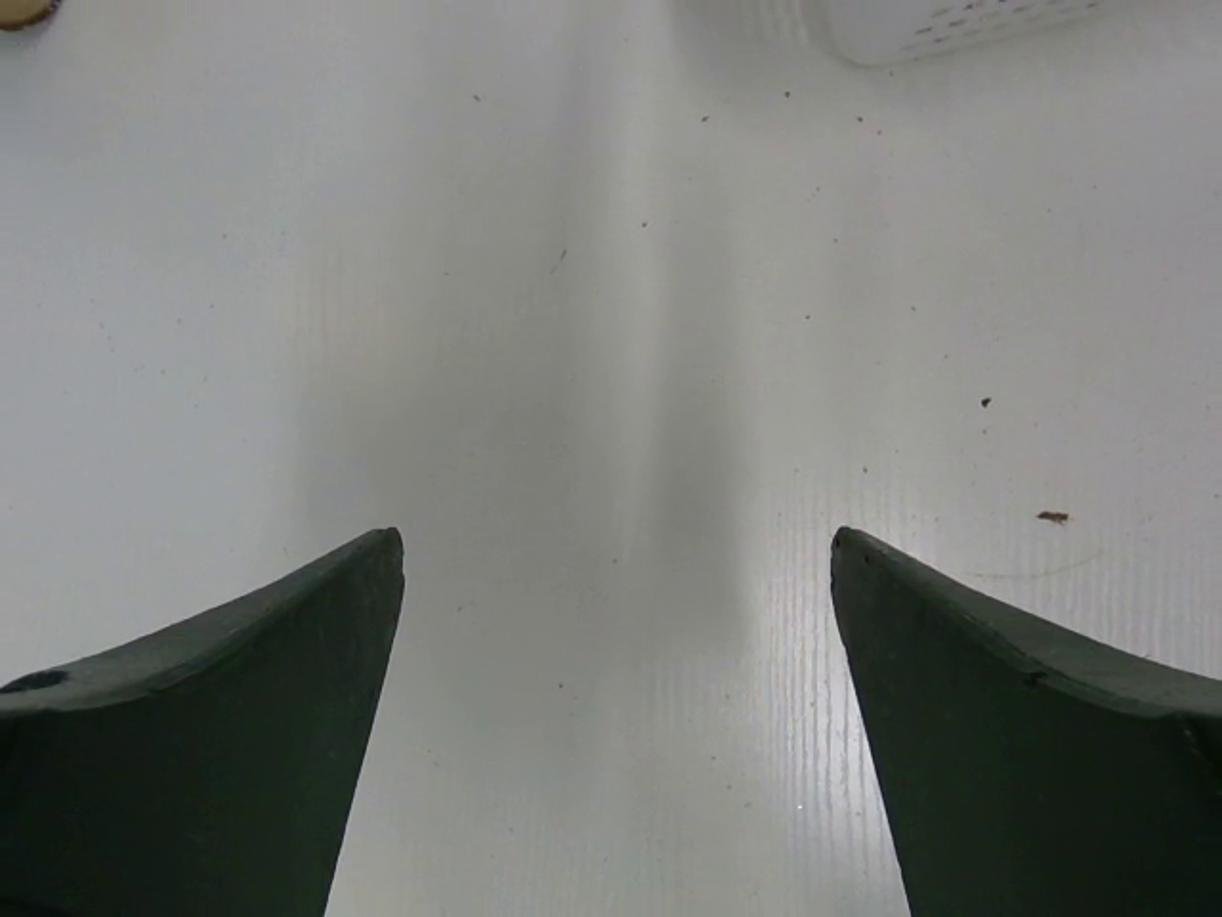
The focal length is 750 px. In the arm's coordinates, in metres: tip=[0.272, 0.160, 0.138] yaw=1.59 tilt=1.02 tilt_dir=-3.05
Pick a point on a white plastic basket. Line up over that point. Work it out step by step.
White plastic basket: at (875, 29)
Where the gripper would land: (662, 554)
Gap right in the image ≈ 0.077 m
Gap up in the image ≈ 0.175 m
Image right, in the arm's axes = (cos(yaw), sin(yaw)) = (cos(1.59), sin(1.59)) = (-0.019, 1.000)
Image up, in the arm's axes = (-sin(yaw), cos(yaw)) = (-1.000, -0.019)
Move = gap right * image right + gap up * image up = 0.077 * (-0.019, 1.000) + 0.175 * (-1.000, -0.019) = (-0.176, 0.074) m
New position = tip + move = (0.272, 0.160) + (-0.176, 0.074) = (0.096, 0.234) m
Distance to move = sqrt((-0.176)^2 + 0.074^2) = 0.191 m
Already lined up (within 0.02 m)? 0.191 >= 0.02, so no
